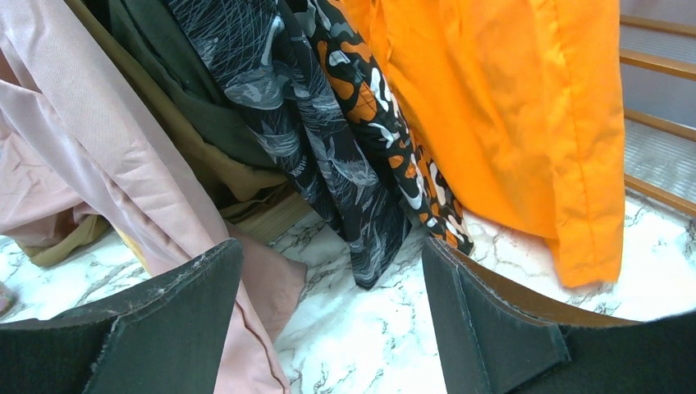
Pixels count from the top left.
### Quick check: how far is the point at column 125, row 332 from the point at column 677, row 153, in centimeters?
71.2

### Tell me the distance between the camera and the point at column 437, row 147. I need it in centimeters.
50.2

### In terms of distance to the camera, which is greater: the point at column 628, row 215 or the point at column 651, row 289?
point at column 628, row 215

